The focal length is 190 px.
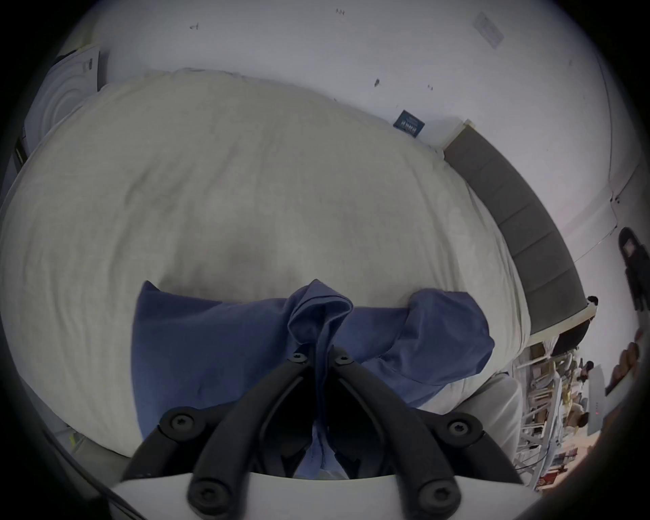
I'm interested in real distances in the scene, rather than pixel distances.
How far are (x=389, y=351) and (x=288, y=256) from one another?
0.161 meters

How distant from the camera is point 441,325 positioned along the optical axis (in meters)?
0.230

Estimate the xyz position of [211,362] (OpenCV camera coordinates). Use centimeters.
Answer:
(-9.2, 8.2, 12.4)

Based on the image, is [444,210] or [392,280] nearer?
[392,280]

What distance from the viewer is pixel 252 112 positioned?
335mm

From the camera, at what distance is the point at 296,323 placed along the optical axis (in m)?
0.114

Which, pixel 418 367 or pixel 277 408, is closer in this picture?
pixel 277 408

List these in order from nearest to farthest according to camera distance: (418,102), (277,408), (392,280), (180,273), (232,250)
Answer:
(277,408) → (180,273) → (232,250) → (392,280) → (418,102)

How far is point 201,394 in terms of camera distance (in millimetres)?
110

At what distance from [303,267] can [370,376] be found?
0.515 feet

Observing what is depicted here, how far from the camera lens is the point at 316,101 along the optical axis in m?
0.551

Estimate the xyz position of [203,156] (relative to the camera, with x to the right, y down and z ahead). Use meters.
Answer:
(-0.182, -0.156, 0.223)

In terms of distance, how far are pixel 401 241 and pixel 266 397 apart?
31.5cm

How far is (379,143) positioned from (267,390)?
659 millimetres

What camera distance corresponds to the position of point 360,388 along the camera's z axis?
6.4 cm

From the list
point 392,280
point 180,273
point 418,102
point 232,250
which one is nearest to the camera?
point 180,273

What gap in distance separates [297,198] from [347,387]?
242 mm

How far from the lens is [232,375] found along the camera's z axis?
0.126 meters

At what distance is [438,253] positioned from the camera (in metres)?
0.359

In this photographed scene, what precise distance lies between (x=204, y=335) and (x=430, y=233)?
1.406 ft

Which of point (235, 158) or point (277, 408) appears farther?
point (235, 158)

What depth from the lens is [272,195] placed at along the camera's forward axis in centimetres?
24.3

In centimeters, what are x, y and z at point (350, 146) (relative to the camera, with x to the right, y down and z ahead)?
(6.2, -28.1, 41.7)
